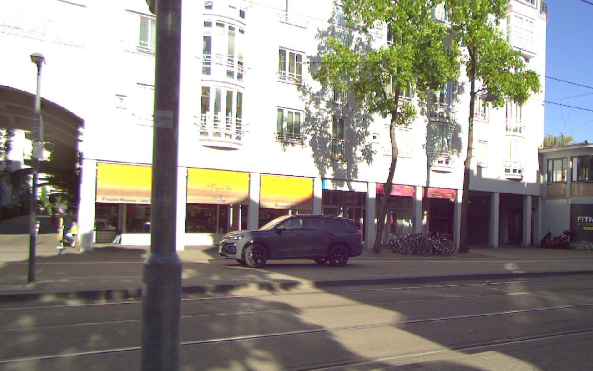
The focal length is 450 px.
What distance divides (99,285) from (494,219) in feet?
83.2

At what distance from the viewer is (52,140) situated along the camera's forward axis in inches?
1201

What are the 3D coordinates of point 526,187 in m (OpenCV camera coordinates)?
(15.86, 0.09, 29.49)

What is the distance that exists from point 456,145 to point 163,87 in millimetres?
26957

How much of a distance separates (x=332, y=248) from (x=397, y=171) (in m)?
11.3

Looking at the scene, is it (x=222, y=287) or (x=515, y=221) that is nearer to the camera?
(x=222, y=287)

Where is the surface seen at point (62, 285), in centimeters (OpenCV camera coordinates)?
(-430, 179, 869)

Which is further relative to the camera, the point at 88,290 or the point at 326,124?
the point at 326,124

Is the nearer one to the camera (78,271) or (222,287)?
(222,287)

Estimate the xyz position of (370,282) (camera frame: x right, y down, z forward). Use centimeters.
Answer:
(180, 225, 1062)

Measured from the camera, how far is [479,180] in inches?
1087

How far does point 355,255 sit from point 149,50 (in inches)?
537

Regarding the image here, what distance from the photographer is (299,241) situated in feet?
47.0

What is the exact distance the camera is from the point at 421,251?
20967 millimetres

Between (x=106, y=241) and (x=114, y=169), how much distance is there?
451 cm

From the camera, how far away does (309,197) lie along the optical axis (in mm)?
22358

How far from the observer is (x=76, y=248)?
1781cm

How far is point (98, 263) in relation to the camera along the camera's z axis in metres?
13.6

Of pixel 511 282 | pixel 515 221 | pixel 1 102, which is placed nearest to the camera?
pixel 511 282

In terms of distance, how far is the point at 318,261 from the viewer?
50.5ft

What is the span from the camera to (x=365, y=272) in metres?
11.4

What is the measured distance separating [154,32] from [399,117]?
20071mm

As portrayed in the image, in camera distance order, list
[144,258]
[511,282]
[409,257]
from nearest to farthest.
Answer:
[511,282] → [144,258] → [409,257]
